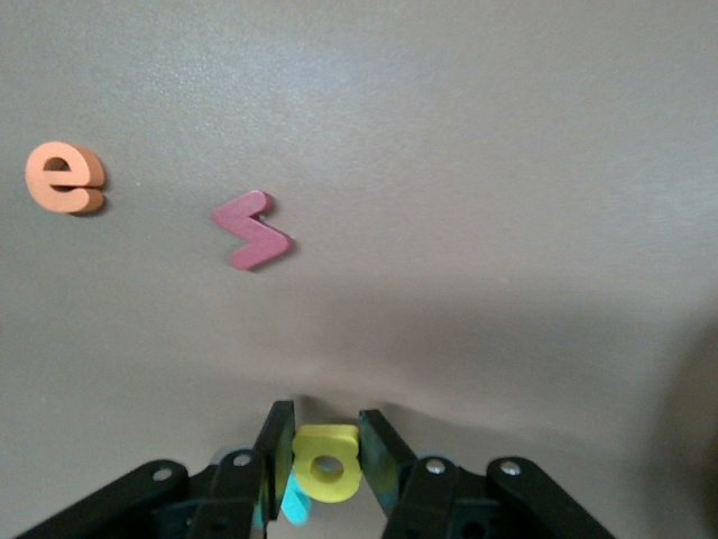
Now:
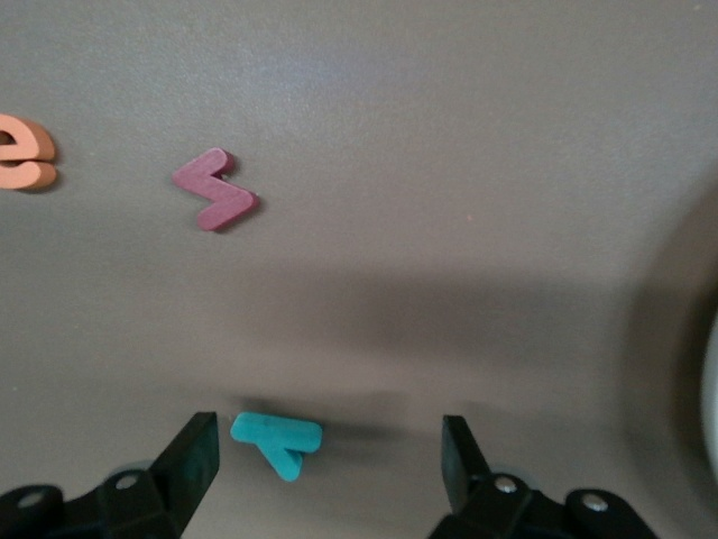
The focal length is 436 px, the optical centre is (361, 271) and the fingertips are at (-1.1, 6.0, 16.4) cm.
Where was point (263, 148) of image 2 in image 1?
[302, 193]
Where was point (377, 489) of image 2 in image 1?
out of view
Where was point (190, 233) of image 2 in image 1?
[223, 268]
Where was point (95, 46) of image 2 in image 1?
[153, 83]
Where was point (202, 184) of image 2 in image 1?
[240, 224]
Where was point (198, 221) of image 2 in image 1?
[232, 260]
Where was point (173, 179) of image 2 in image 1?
[212, 215]
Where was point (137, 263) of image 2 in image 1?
[170, 292]
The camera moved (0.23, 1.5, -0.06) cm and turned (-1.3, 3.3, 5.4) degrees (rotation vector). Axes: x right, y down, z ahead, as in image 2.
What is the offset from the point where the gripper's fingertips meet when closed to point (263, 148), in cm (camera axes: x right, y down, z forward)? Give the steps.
Same point in image 1: (302, 193)
Lens distortion: small
Without the rotation = (302, 193) rotated by (1.3, -3.3, -5.4) degrees = (268, 189)
Parallax in y = 189 - 148 = 41 px
Pixels from centre = 189 - 271 = -82 px
Depth = (focal length * move down - pixels from centre * move ahead) / parallax = (436 * 1.5 - (-82) * (-0.06)) / 41 = (654 - 4.92) / 41 = 649.08 / 41 = 15.8 cm
Right of the camera = (x - centre x) * depth / focal length = (263 - 361) * 15.8 / 436 = -3.6 cm
Down from the camera = (y - centre y) * depth / focal length = (148 - 271) * 15.8 / 436 = -4.5 cm
From the fingertips = (right, down, depth) - fingertips = (-3.6, -4.5, 15.8) - (-1.1, 6.0, 16.4) = (-2.5, -10.5, -0.6) cm
Between the fingers? no
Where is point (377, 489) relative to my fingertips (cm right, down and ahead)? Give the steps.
Same point in image 1: out of view, so can't triangulate
Estimated depth ~ 18.0 cm
Right of the camera = (x - centre x) * depth / focal length = (377 - 361) * 18.0 / 436 = 0.7 cm
Down from the camera = (y - centre y) * depth / focal length = (489 - 271) * 18.0 / 436 = 9.0 cm
From the fingertips = (right, down, depth) - fingertips = (0.7, 9.0, 18.0) - (-1.1, 6.0, 16.4) = (1.8, 3.0, 1.6) cm
Between the fingers? no
